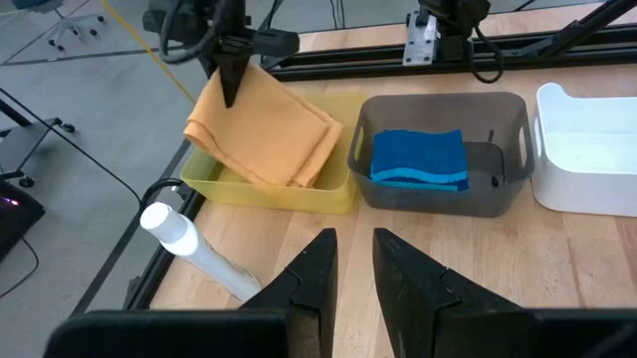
the bottle at pixel (x=166, y=224) is the destination; in depth from the camera, the yellow tray at pixel (x=328, y=198) goes closer
Moving the bottle at pixel (x=166, y=224) over to the yellow tray at pixel (x=328, y=198) requires a horizontal shift in the frame to the right.
The way the orange towel at pixel (x=271, y=135) must go, vertically in the frame, to land at the yellow tray at pixel (x=328, y=198) is down.
To reach the bottle at pixel (x=166, y=224), the orange towel at pixel (x=271, y=135) would have to move horizontally in the image, toward the left.
